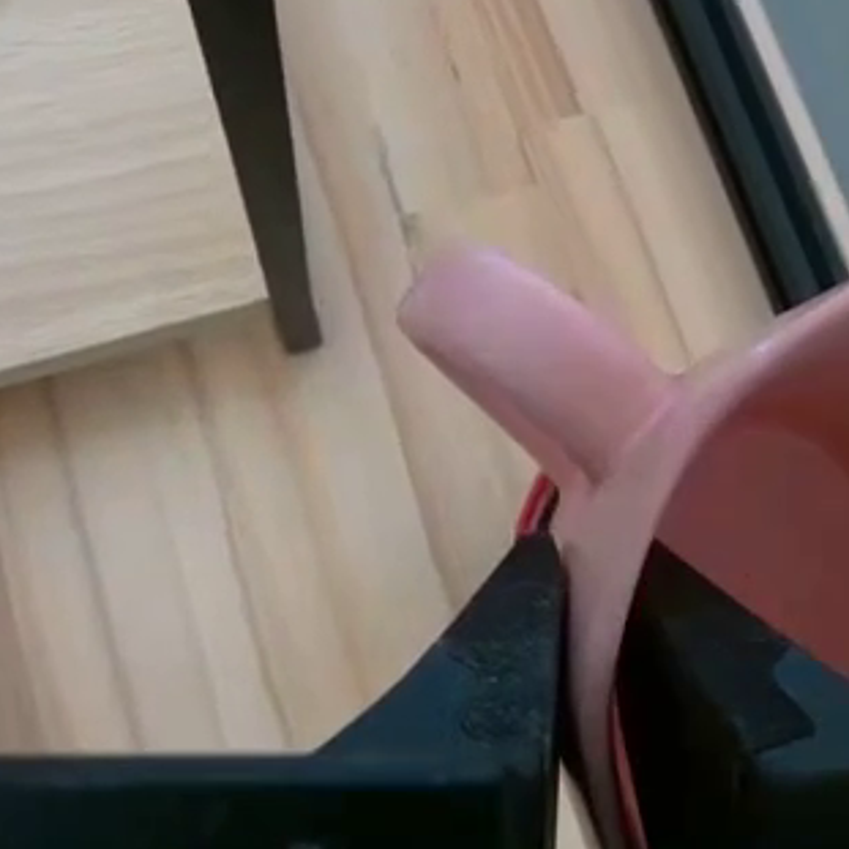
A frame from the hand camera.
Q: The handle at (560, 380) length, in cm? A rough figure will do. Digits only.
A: 3
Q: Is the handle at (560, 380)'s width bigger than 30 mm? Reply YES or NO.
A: NO
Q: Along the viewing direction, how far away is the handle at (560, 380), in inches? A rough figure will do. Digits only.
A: 4
